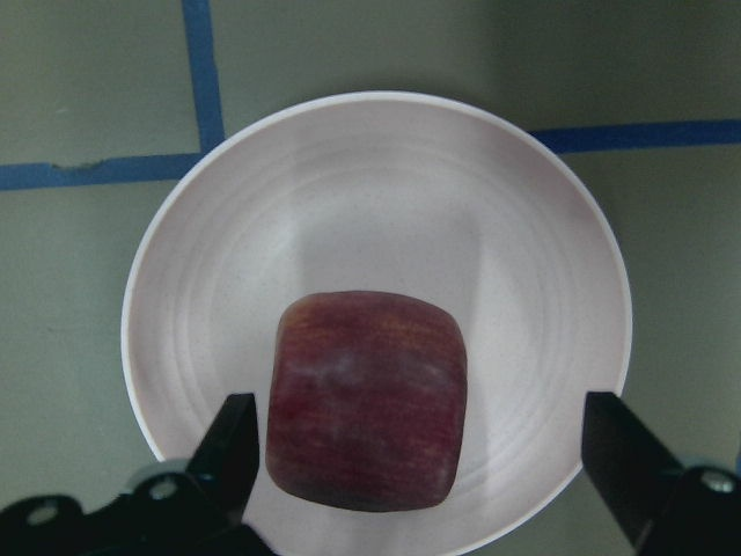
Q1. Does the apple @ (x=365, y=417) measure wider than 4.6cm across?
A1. yes

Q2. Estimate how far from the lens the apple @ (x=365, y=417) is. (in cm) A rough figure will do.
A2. approx. 16cm

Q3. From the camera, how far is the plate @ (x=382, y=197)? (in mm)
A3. approx. 213mm

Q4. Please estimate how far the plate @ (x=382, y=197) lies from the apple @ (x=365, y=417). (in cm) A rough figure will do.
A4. approx. 9cm

